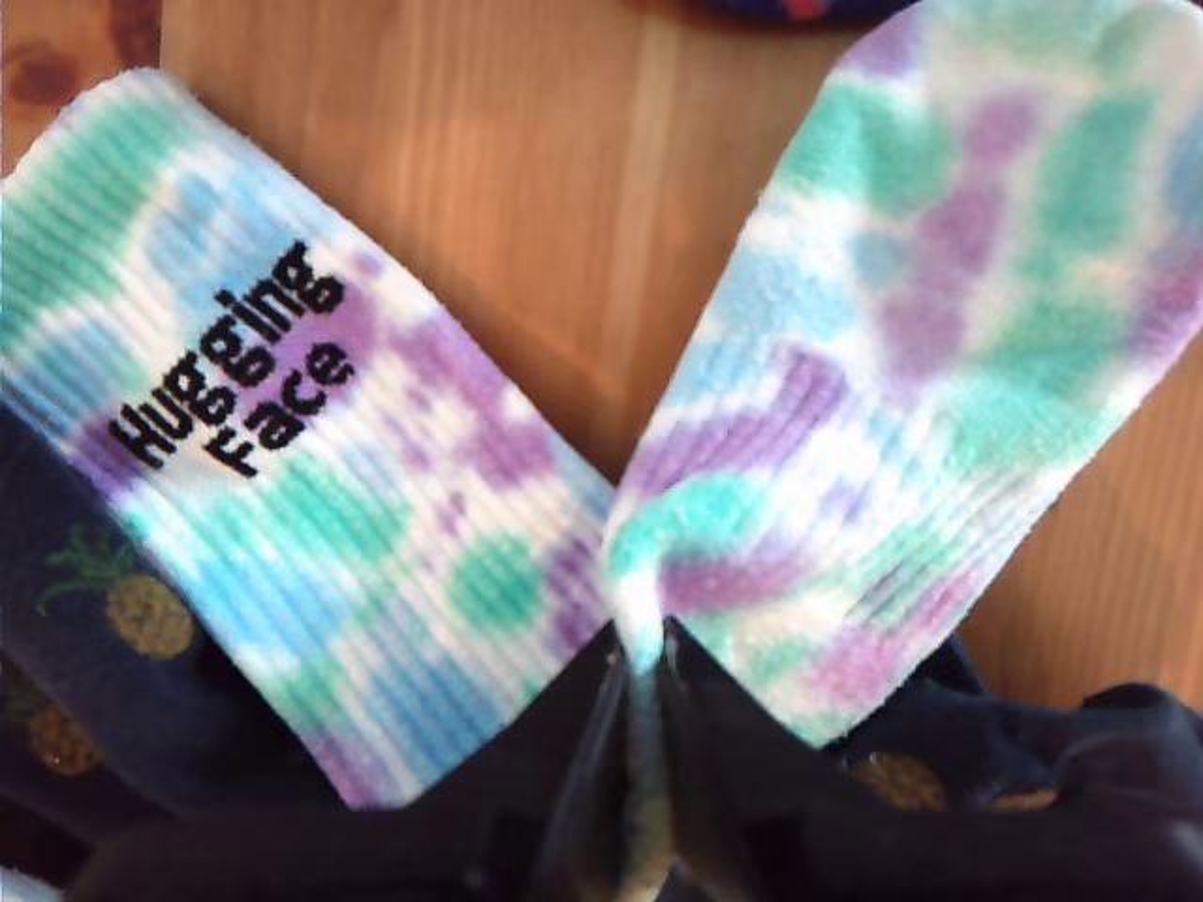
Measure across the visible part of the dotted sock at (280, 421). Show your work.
Real span ≈ 7.6 cm
Opposite edges: (139, 543), (427, 295)
Span in pixels = √((427 - 139)² + (543 - 295)²) = 380 px
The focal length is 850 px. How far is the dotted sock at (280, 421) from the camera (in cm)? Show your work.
Depth = focal length · real span / span in pixels = 850 · 7.6 / 380 = 17.0 cm
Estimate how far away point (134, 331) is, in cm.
17.1
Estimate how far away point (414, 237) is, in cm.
17.0
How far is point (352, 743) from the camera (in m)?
0.17
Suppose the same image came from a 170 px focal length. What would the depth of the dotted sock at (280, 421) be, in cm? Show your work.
Depth = focal length · real span / span in pixels = 170 · 7.6 / 380 = 3.4 cm
